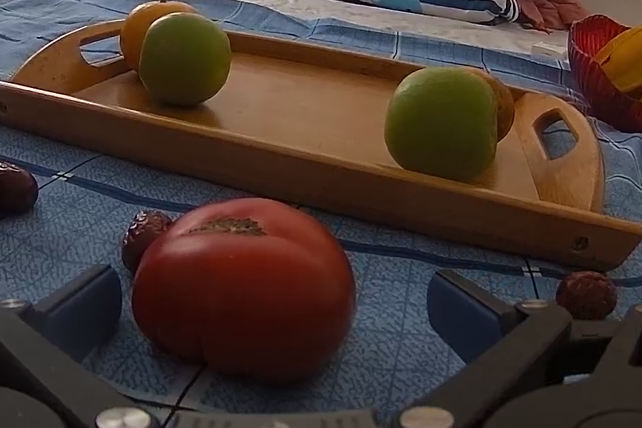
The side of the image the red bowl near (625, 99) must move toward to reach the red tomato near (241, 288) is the left.
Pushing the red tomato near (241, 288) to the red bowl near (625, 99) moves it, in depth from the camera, farther
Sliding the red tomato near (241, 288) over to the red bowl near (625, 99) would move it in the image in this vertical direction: up.
